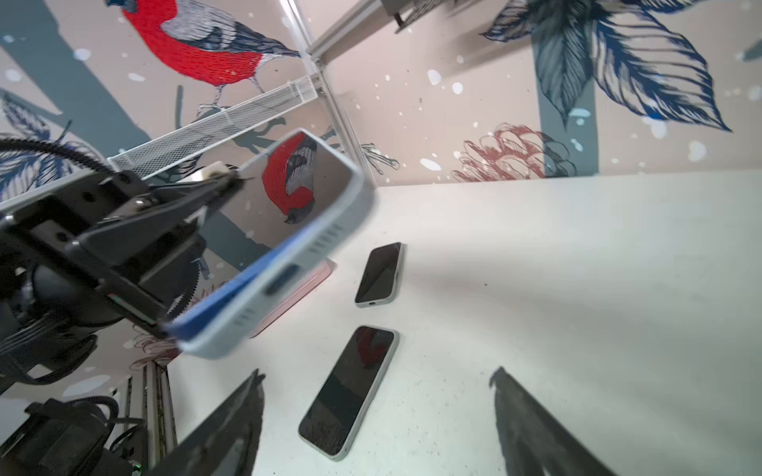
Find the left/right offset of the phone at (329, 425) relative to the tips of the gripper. left by 0.058 m
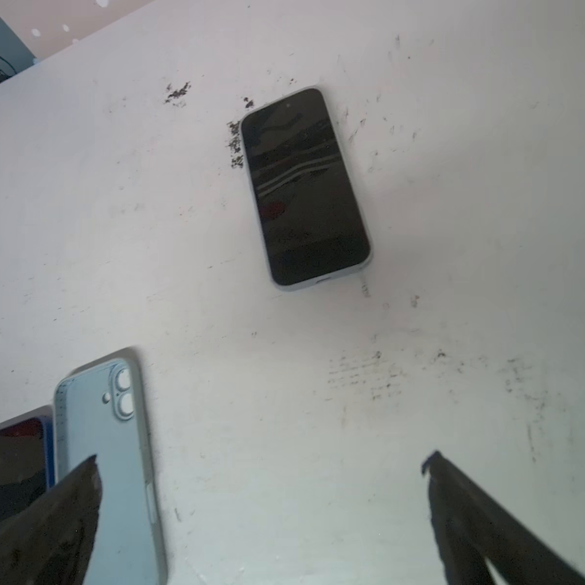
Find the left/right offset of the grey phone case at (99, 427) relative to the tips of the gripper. left by 0.128 m
